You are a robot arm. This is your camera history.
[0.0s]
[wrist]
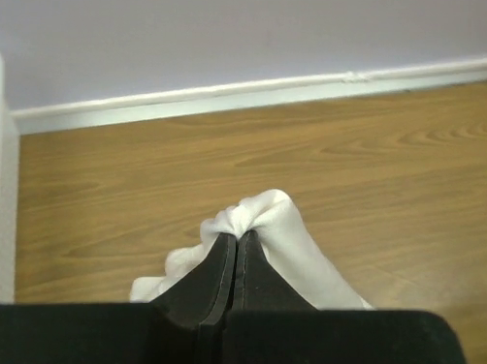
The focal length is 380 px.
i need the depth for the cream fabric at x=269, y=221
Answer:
about 14.5 centimetres
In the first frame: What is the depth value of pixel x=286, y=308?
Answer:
about 7.6 centimetres
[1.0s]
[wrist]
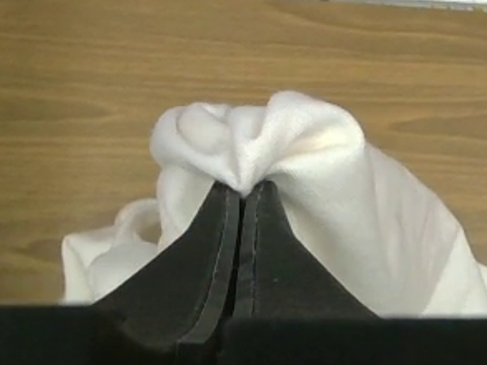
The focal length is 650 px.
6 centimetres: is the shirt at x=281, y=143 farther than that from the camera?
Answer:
yes
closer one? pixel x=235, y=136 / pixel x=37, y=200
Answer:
pixel x=235, y=136
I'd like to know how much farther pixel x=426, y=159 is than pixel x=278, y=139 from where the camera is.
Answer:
about 19.1 centimetres
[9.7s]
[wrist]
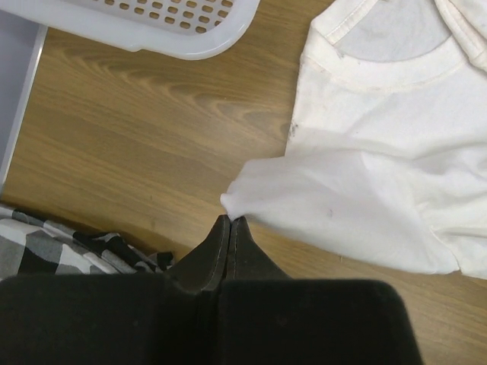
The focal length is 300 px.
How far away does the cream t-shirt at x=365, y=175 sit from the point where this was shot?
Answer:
about 22.0 centimetres
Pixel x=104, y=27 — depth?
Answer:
about 18.1 centimetres
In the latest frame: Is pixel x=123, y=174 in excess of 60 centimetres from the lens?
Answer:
no
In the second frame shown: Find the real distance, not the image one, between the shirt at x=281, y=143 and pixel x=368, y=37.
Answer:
about 22.4 centimetres
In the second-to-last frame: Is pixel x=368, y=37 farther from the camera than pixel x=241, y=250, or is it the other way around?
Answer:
pixel x=368, y=37
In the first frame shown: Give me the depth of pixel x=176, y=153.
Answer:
about 42.8 centimetres
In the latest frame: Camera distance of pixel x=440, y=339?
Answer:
about 26.7 centimetres
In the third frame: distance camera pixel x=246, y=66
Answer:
about 27.4 centimetres
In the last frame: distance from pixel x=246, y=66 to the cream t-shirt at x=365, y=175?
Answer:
about 14.5 centimetres
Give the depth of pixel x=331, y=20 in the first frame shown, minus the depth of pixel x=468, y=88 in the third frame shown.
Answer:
14.3 centimetres
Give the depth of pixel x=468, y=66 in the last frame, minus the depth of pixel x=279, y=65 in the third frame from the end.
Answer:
-20.0 centimetres
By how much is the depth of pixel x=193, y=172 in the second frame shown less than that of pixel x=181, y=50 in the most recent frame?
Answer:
2.4 centimetres
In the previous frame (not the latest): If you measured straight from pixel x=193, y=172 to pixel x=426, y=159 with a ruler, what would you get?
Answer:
about 21.2 centimetres
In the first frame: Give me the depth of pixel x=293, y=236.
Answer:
about 15.4 centimetres
